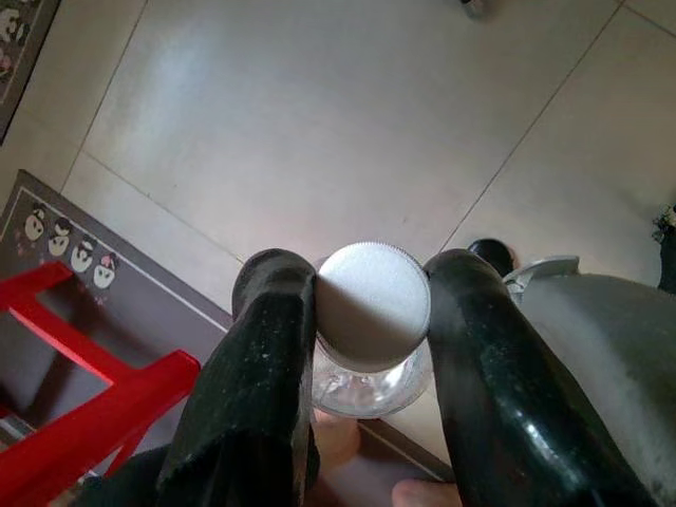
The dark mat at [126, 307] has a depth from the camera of 0.749 m.
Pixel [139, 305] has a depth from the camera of 0.744 m.
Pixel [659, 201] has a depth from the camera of 0.569 m.
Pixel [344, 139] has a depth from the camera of 0.637 m.
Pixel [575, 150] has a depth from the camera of 0.578 m.
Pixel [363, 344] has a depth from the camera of 0.091 m.
